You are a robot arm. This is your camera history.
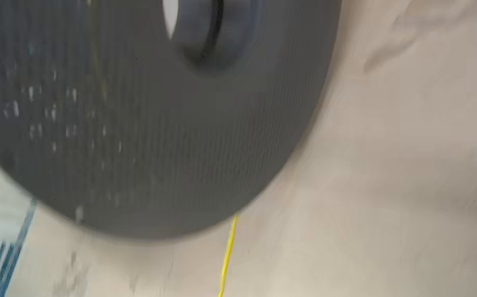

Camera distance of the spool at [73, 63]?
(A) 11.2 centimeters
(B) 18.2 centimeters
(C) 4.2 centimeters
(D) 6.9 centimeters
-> A
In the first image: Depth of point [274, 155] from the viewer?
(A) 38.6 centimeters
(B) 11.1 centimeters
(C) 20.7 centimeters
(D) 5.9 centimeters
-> C
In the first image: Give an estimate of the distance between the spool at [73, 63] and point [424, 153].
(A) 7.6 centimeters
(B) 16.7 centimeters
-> B
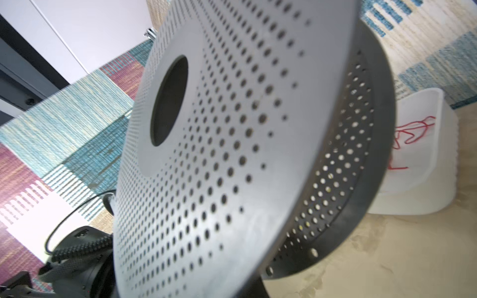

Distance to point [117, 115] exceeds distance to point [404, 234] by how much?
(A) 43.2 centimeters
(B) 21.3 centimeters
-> A
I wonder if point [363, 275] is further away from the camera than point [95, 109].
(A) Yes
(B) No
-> B
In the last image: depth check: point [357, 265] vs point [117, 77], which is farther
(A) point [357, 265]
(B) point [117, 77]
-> B
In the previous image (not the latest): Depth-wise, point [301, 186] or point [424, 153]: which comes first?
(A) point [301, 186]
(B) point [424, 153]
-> B
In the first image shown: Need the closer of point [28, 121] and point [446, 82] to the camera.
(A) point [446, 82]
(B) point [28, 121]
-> B
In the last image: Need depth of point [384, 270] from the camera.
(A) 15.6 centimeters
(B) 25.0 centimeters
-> B
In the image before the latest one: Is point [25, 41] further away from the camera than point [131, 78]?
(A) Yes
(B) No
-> B
